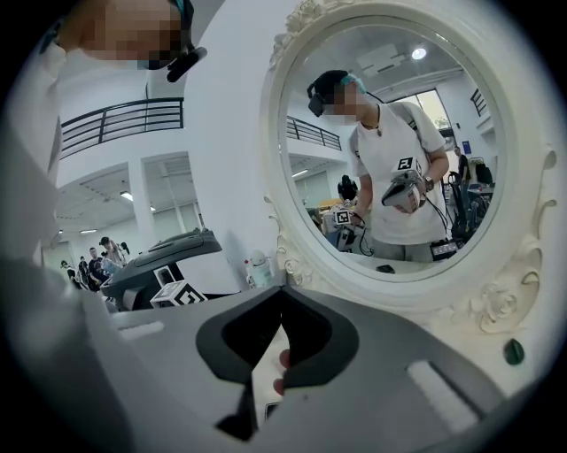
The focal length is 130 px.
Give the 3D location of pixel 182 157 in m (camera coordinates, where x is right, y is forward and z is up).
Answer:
(-1.854, 1.959, 1.191)

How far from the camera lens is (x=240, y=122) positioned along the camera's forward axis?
422mm

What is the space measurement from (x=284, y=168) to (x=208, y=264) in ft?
1.979

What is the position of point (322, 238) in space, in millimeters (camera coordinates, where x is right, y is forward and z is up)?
(101, 346, -43)

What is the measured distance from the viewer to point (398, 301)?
0.184 metres

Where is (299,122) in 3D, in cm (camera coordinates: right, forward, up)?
(45.9, 349.1, 301.4)

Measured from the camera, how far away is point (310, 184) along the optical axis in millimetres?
4510

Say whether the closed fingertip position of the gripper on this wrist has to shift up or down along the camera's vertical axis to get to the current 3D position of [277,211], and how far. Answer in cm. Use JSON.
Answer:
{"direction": "up", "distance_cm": 8.2}

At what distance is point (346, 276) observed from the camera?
272 mm

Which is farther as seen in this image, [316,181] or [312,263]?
[316,181]

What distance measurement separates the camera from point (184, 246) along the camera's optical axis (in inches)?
22.99

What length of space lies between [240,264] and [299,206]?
75.2 cm

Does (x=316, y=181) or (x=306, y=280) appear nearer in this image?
(x=306, y=280)

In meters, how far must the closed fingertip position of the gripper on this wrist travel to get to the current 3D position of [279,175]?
0.310

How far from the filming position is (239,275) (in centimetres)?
100.6

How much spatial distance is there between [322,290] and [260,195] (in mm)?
364

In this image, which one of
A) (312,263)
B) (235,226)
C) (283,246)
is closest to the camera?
(312,263)

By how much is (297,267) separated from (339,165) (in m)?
5.181

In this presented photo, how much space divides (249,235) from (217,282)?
32.1 centimetres

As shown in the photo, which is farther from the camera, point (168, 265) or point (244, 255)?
point (244, 255)

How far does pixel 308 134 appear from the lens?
3.711 meters

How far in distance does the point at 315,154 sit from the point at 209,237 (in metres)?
4.116

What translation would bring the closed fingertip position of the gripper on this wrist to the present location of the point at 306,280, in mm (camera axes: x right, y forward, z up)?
(75, 282, -124)

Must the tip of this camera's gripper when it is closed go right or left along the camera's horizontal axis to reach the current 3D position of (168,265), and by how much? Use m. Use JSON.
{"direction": "left", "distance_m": 0.517}

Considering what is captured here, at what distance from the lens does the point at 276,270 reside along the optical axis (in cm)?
51.4

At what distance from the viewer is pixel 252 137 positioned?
0.389 metres

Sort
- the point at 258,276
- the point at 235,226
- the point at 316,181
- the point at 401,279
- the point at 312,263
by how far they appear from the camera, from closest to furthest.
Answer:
the point at 401,279
the point at 312,263
the point at 258,276
the point at 235,226
the point at 316,181
